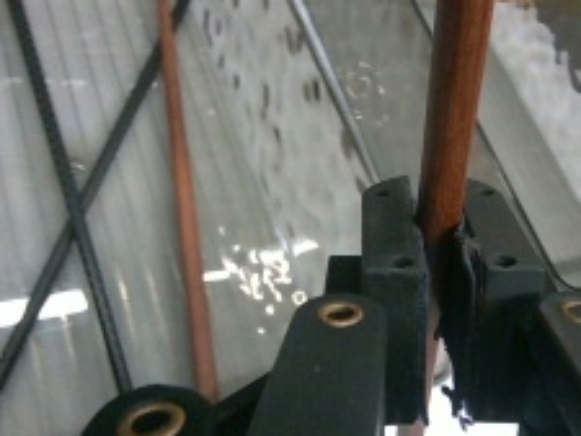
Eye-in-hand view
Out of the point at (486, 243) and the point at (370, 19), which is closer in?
point at (486, 243)
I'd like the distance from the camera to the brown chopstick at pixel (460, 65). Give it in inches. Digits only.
2.9
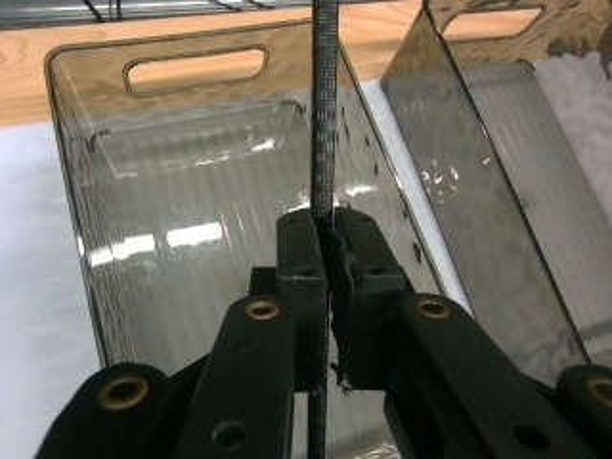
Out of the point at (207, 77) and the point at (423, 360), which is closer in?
point at (423, 360)
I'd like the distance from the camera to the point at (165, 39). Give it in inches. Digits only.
8.4
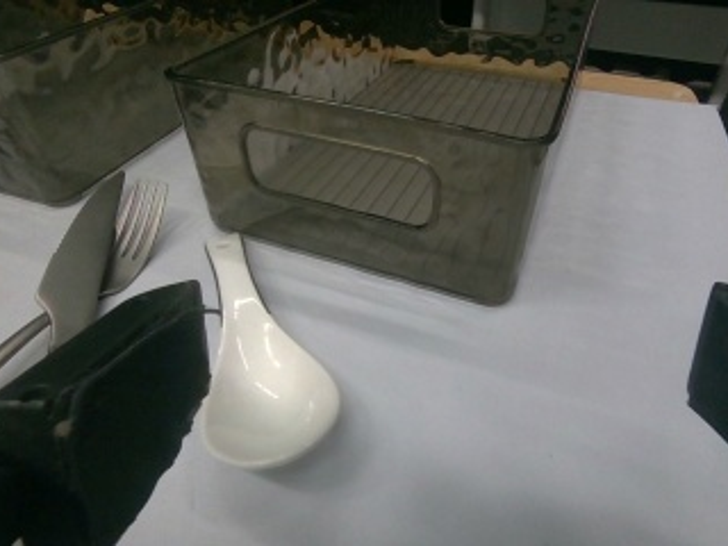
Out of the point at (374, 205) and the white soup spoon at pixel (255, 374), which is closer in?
white soup spoon at pixel (255, 374)
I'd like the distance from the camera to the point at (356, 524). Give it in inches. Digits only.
5.7
